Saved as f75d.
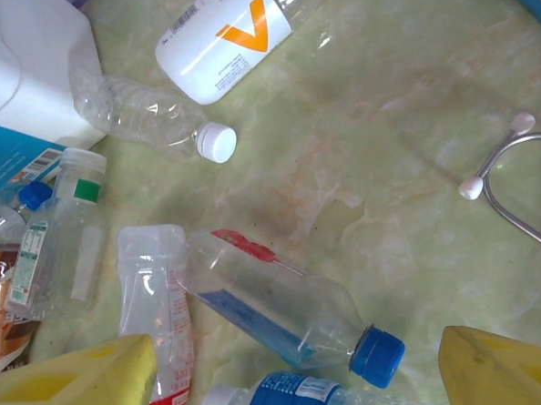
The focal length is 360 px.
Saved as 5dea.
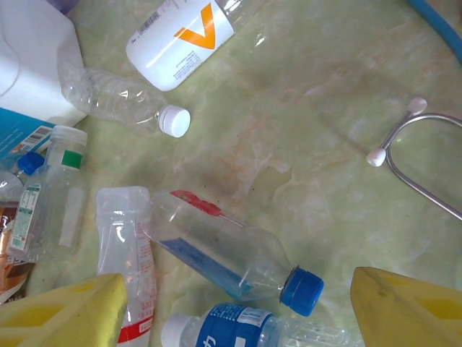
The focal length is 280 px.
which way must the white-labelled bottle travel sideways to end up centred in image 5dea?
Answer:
right
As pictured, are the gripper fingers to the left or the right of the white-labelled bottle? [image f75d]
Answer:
right
